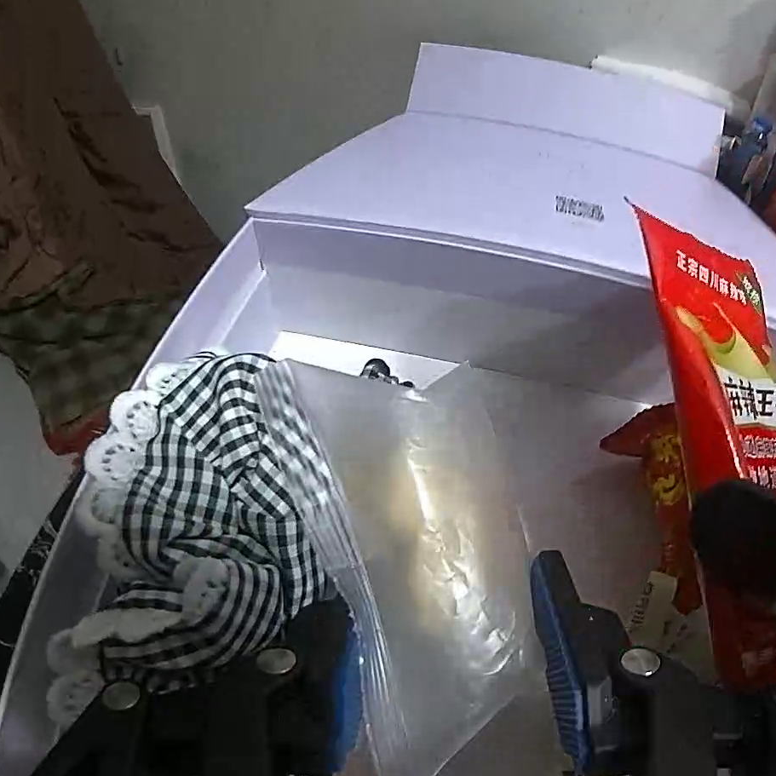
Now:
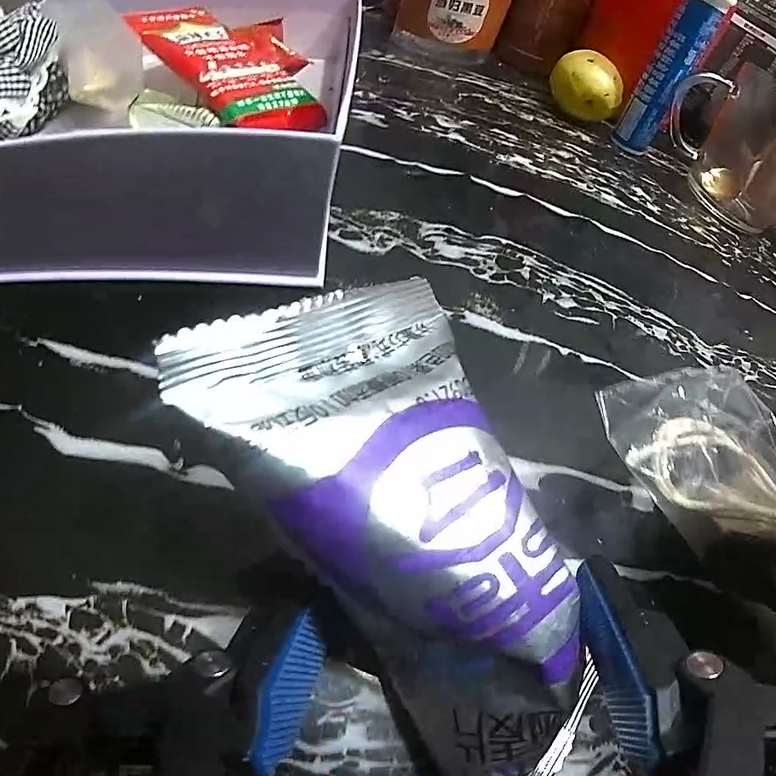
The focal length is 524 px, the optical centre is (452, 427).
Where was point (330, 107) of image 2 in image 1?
out of view
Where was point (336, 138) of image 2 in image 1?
out of view
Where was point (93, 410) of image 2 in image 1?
out of view
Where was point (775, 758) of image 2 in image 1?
on the gripper
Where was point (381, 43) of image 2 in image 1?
out of view
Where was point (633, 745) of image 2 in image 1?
on the gripper
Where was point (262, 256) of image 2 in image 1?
out of view
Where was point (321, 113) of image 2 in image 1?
out of view
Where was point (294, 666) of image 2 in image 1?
on the gripper
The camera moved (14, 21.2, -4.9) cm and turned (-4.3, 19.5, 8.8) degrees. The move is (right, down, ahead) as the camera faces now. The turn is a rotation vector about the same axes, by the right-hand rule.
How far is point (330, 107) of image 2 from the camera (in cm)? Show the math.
Same point in image 1: out of view, so can't triangulate
Depth by eye: about 22.3 cm
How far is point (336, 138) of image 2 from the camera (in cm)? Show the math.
Same point in image 1: out of view, so can't triangulate
Depth by eye: about 12.7 cm
